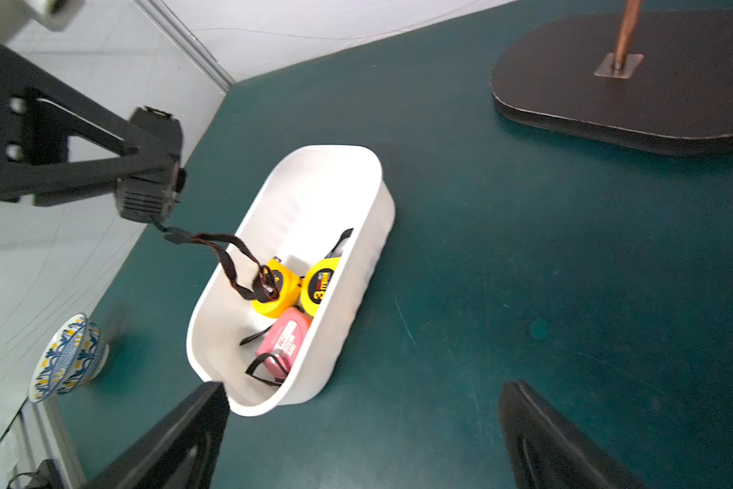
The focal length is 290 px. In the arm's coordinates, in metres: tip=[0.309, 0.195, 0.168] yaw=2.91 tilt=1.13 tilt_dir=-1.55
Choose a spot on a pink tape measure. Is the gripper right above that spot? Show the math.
Pink tape measure: pixel (285, 341)
Spot straight below the gripper: (459, 430)
Error right in the picture ≈ -0.150 m
Error up in the picture ≈ 0.071 m
Picture right, in the arm's axes = (cos(yaw), sin(yaw)) = (cos(2.91), sin(2.91)) = (-0.973, 0.230)
Picture up, in the arm's axes = (-sin(yaw), cos(yaw)) = (-0.230, -0.973)
Move = error right × picture right + error up × picture up = -0.150 × (-0.973, 0.230) + 0.071 × (-0.230, -0.973) = (0.130, -0.104) m
New position = tip + move = (0.309, 0.195) + (0.130, -0.104) = (0.439, 0.091) m
Distance to move = √(0.130² + (-0.104)²) = 0.166 m
Lined up (within 0.02 m)? 0.166 ≥ 0.02, so no
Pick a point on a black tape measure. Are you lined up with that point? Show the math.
Black tape measure: pixel (145, 199)
Spot straight below the gripper: (459, 430)
Error right in the picture ≈ -0.121 m
Error up in the picture ≈ 0.100 m
Picture right, in the arm's axes = (cos(yaw), sin(yaw)) = (cos(2.91), sin(2.91)) = (-0.973, 0.230)
Picture up, in the arm's axes = (-sin(yaw), cos(yaw)) = (-0.230, -0.973)
Move = error right × picture right + error up × picture up = -0.121 × (-0.973, 0.230) + 0.100 × (-0.230, -0.973) = (0.095, -0.125) m
New position = tip + move = (0.309, 0.195) + (0.095, -0.125) = (0.404, 0.070) m
Distance to move = √(0.095² + (-0.125)²) = 0.157 m
Lined up (within 0.02 m)? 0.157 ≥ 0.02, so no
